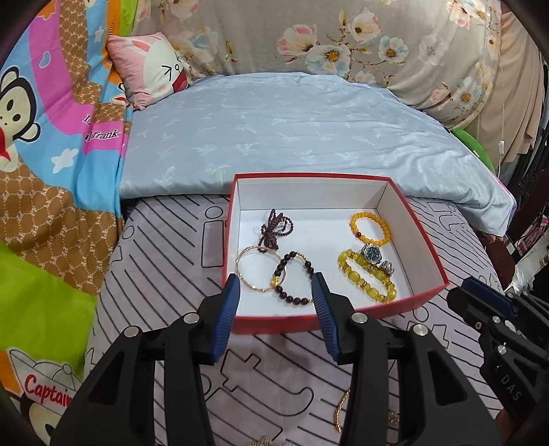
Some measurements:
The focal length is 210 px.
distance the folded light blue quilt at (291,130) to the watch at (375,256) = 31.9 centimeters
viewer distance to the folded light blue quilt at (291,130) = 42.7 centimeters
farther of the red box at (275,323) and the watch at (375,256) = the watch
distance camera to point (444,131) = 71.0 centimeters
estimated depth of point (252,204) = 30.2 centimeters
